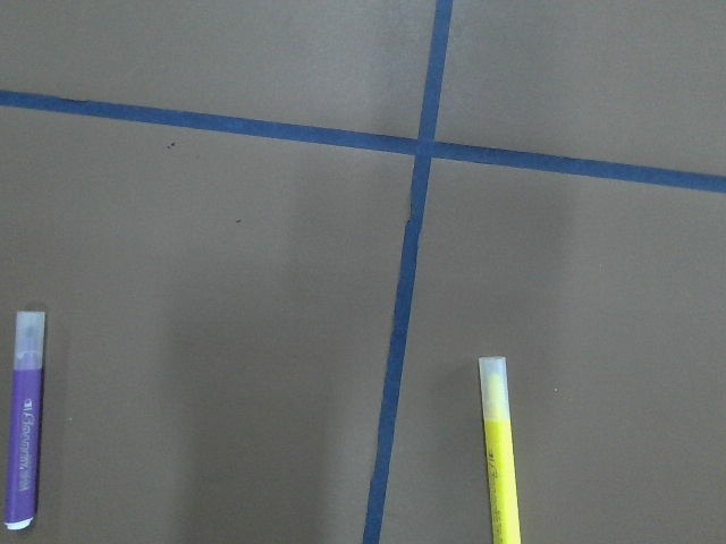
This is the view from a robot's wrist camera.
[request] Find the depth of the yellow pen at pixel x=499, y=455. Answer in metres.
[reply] Somewhere near 0.311 metres.
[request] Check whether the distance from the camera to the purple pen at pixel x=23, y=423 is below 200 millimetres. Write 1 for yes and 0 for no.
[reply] 0
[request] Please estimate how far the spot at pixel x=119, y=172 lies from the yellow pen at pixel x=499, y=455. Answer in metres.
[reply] That's roughly 0.294 metres.
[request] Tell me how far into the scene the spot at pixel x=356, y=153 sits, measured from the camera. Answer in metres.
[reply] 0.331 metres, roughly.
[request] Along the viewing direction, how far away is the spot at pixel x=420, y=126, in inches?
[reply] Roughly 13.0 inches.
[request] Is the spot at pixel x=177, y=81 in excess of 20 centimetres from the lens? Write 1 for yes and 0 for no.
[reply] 1
